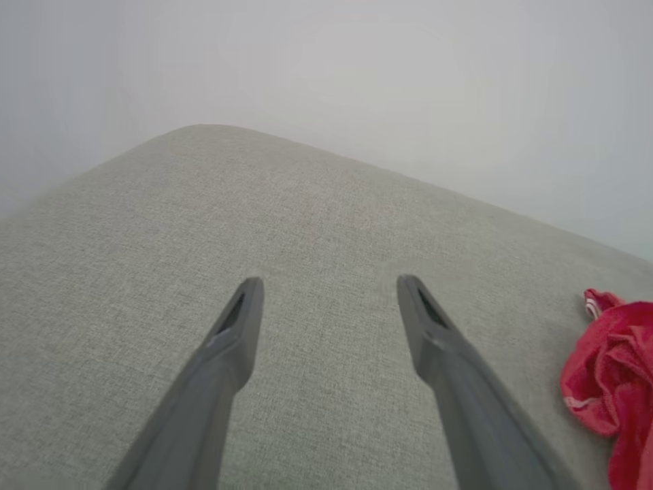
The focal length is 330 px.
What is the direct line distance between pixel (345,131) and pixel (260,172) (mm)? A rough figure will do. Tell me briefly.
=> roughly 287 mm
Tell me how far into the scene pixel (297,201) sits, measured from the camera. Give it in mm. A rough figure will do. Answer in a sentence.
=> Pixel (297,201) sits about 326 mm away.
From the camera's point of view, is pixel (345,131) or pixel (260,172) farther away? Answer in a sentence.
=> The farther one is pixel (345,131).
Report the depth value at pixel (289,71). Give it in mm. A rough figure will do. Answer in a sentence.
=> Pixel (289,71) sits about 554 mm away.
